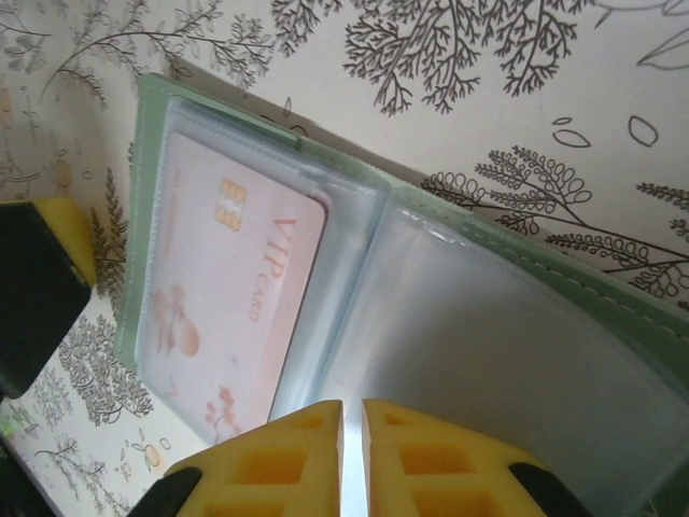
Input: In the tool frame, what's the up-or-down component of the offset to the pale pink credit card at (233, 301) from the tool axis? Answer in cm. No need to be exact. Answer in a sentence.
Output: Jog 1 cm up.
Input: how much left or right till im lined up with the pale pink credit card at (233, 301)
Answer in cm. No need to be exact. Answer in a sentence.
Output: My estimate is 3 cm to the left.
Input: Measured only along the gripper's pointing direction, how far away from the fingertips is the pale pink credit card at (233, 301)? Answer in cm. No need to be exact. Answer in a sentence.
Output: It's 3 cm.
